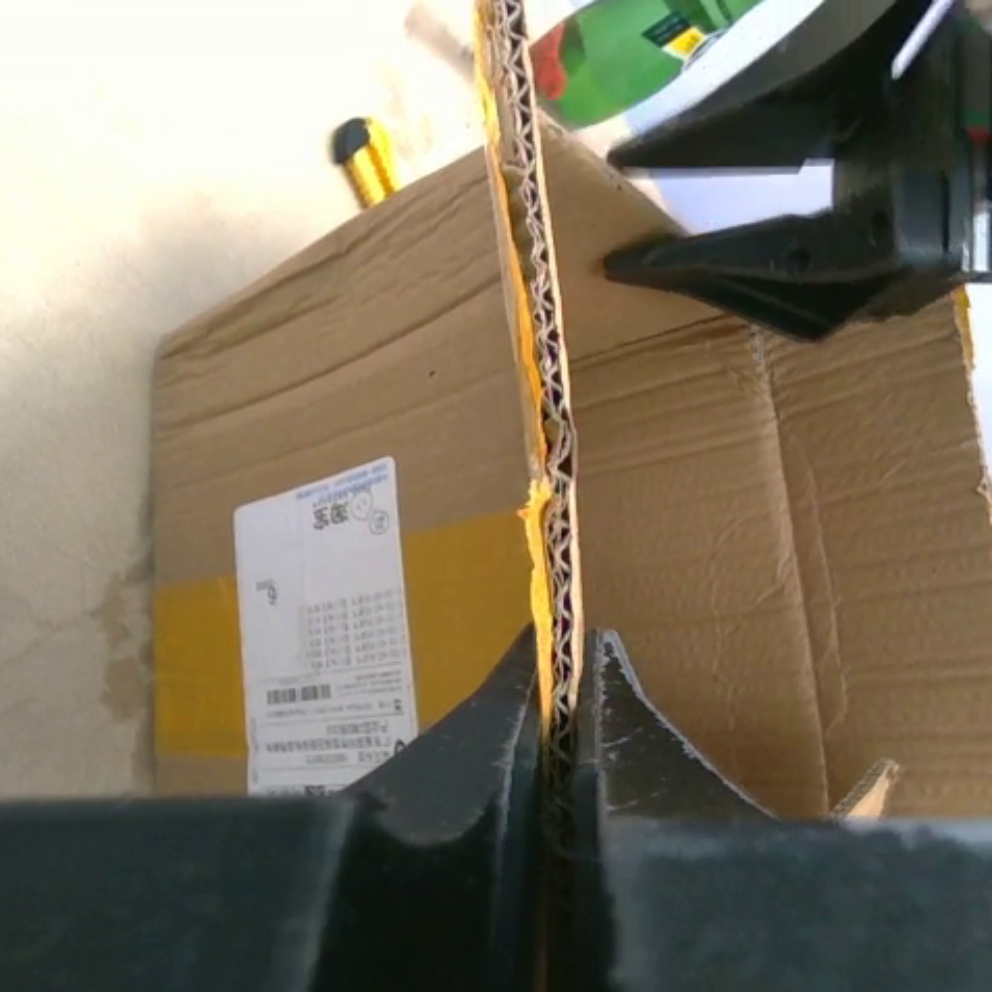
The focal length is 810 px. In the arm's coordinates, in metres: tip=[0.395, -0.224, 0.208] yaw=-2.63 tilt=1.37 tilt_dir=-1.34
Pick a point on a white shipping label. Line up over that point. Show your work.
White shipping label: pixel (327, 664)
Where the gripper would land: (91, 718)
Gap right in the image: about 0.011 m
Gap up in the image: about 0.007 m
Image right, in the arm's axes = (cos(yaw), sin(yaw)) = (cos(-2.63), sin(-2.63)) = (-0.872, -0.490)
Image up, in the arm's axes = (-sin(yaw), cos(yaw)) = (0.490, -0.872)
Move = gap right * image right + gap up * image up = 0.011 * (-0.872, -0.490) + 0.007 * (0.490, -0.872) = (-0.006, -0.011) m
Goal = tip + move = (0.395, -0.224) + (-0.006, -0.011) = (0.389, -0.235) m
Length of the move = sqrt((-0.006)^2 + (-0.011)^2) = 0.013 m
Lined up to begin with (within 0.02 m)? 0.013 < 0.02, so yes
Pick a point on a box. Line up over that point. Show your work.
Box: pixel (785, 531)
Where the gripper would land: (91, 718)
Gap right in the image: about 0.170 m
Gap up in the image: about 0.079 m
Image right, in the arm's axes = (cos(yaw), sin(yaw)) = (cos(-2.63), sin(-2.63)) = (-0.872, -0.490)
Image up, in the arm's axes = (-sin(yaw), cos(yaw)) = (0.490, -0.872)
Move = gap right * image right + gap up * image up = 0.170 * (-0.872, -0.490) + 0.079 * (0.490, -0.872) = (-0.110, -0.152) m
Goal = tip + move = (0.395, -0.224) + (-0.110, -0.152) = (0.285, -0.376) m
Length of the move = sqrt((-0.110)^2 + (-0.152)^2) = 0.188 m
Lined up to begin with (within 0.02 m)? 0.188 >= 0.02, so no
